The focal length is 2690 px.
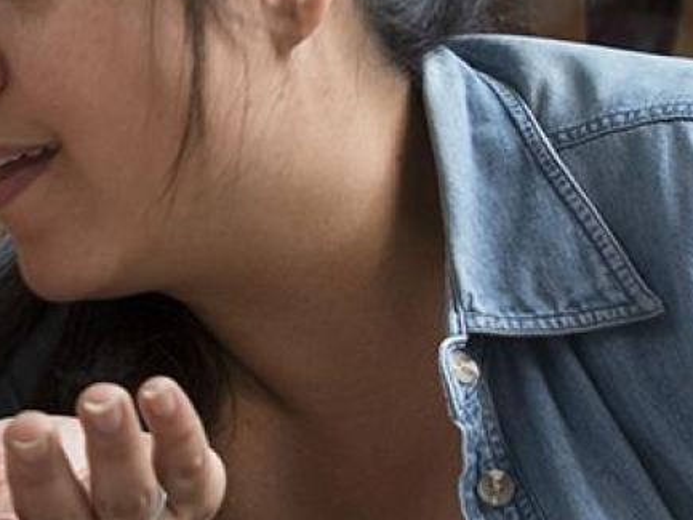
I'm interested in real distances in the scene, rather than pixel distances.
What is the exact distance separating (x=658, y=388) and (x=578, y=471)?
0.18ft

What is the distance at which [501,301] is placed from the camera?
1253mm

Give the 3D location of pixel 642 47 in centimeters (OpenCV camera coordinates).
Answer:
(35, -25, 326)

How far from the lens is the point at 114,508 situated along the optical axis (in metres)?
0.92

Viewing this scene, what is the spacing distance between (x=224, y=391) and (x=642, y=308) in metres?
0.27

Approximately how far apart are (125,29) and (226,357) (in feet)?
0.83

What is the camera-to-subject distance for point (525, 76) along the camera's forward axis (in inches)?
52.4

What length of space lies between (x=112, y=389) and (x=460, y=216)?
0.43m

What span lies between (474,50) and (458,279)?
0.18 metres

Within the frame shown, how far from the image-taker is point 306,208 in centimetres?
130

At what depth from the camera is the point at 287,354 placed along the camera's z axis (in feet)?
4.49

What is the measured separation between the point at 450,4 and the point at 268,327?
203mm

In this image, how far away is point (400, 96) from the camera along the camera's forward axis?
1.36 metres

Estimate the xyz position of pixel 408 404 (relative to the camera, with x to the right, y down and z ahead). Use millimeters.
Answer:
(31, 72, 1362)

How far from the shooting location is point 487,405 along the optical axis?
127cm

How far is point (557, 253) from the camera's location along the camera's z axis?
4.14ft

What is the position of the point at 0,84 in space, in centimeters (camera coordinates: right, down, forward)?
(-16, -8, 123)

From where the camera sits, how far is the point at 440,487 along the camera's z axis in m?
1.34
